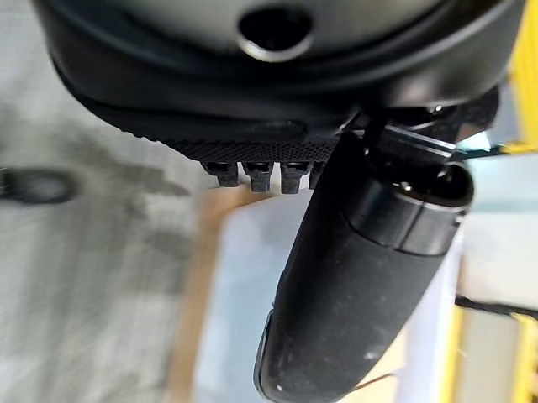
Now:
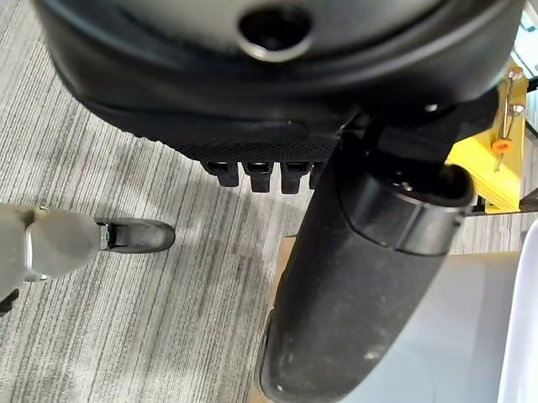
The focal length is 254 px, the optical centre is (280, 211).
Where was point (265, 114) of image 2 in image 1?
on the gripper
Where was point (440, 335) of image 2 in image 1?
hidden
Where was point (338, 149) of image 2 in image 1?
on the gripper
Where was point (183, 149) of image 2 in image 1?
on the gripper
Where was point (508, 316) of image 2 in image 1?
hidden
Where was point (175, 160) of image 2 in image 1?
hidden
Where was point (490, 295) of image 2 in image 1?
hidden
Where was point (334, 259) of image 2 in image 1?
on the gripper
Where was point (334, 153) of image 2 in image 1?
on the gripper
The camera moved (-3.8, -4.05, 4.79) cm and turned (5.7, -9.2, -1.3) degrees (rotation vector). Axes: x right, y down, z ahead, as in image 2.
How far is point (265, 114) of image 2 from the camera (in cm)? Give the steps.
Same point in image 1: it moves with the camera, so can't triangulate
Depth ≈ 5.7 cm
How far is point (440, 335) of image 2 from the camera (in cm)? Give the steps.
Same point in image 1: hidden, so can't triangulate
Depth ≈ 23.6 cm
